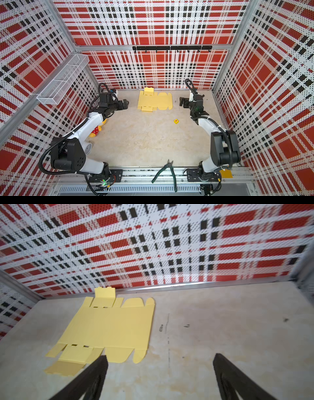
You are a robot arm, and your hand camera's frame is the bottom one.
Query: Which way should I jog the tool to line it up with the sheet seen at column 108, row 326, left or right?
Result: My answer: left.
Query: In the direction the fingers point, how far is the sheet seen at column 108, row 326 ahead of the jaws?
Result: Looks like 0.244m.
